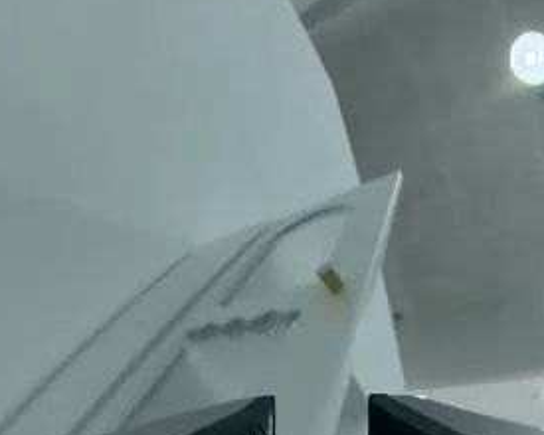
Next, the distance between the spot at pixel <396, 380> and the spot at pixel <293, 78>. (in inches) 81.0 in.
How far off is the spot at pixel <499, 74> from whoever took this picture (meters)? 3.228 m.
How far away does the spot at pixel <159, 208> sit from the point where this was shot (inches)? 28.5 in.
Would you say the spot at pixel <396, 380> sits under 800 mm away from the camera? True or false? False.
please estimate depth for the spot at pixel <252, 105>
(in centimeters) 121.9 cm.
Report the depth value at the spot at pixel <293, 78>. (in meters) 1.677 m.
